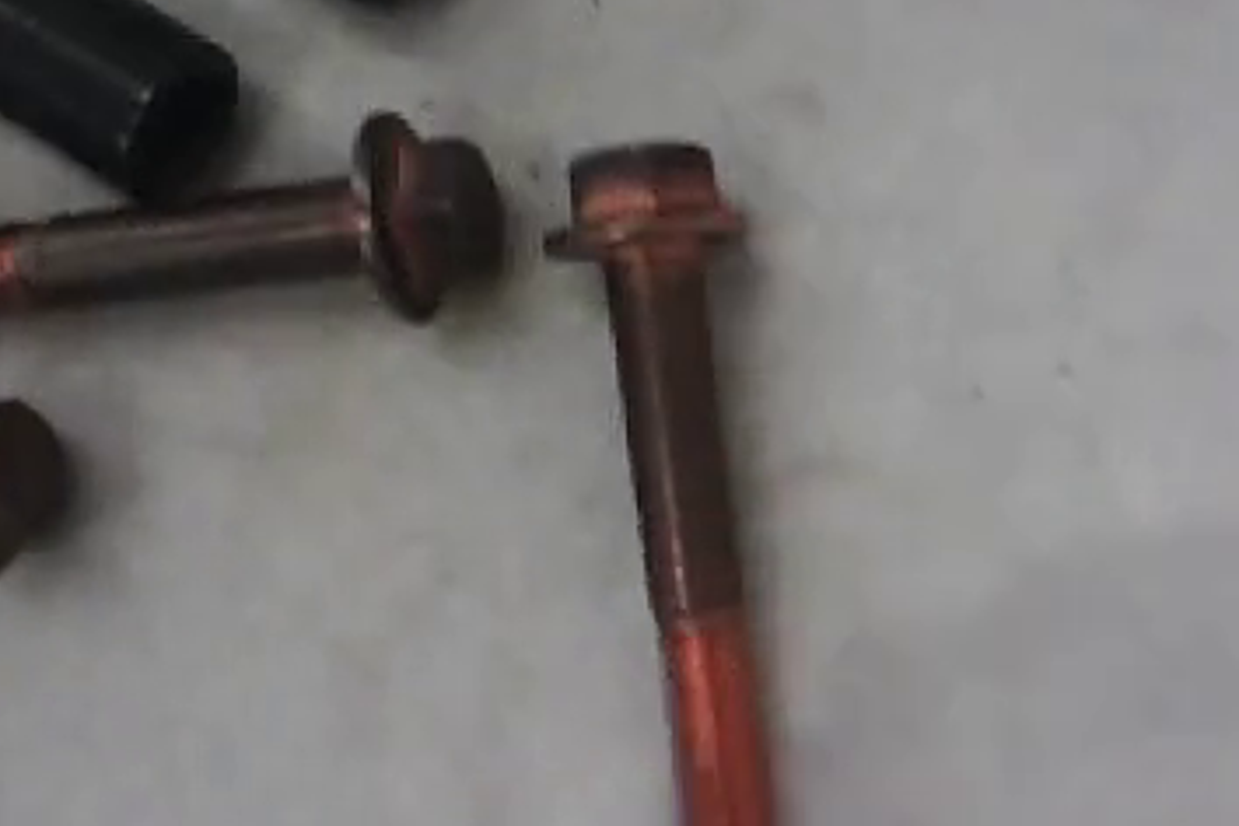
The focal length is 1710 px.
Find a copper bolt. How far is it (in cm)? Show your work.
Position in the image: (656, 215)
Edge pixels: (626, 149), (773, 794)
Size in the image = sqrt((773 - 626)^2 + (794 - 149)^2) = 662 px
Actual size ≈ 6.5 cm
Distance from the camera = focal length * actual size / size in the image = 1710 * 6.5 / 662 = 16.8 cm
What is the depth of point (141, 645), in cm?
17.7
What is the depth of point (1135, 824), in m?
0.172
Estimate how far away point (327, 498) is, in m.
0.177
